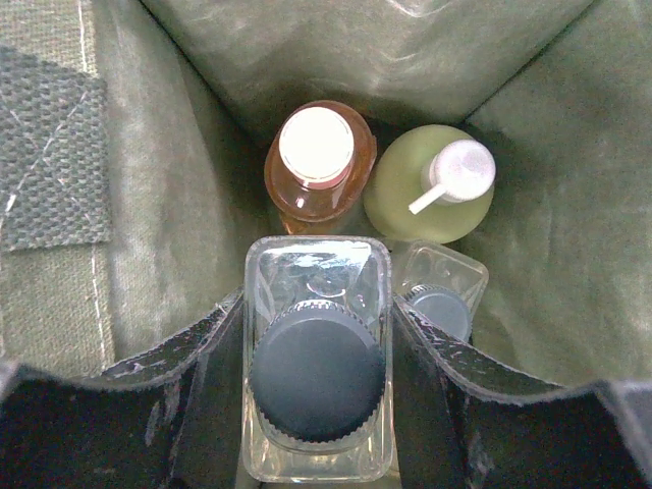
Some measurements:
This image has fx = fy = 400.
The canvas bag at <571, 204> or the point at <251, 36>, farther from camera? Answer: canvas bag at <571, 204>
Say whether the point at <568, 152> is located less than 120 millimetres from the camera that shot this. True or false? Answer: false
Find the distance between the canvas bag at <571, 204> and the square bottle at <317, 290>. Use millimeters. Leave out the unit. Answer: 150
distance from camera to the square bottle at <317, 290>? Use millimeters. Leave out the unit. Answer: 131
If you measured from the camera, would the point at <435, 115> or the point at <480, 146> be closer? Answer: point at <480, 146>
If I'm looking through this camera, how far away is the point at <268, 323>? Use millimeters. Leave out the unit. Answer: 118
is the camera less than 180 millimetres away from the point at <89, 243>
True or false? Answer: true
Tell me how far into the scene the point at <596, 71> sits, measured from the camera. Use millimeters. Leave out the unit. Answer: 174
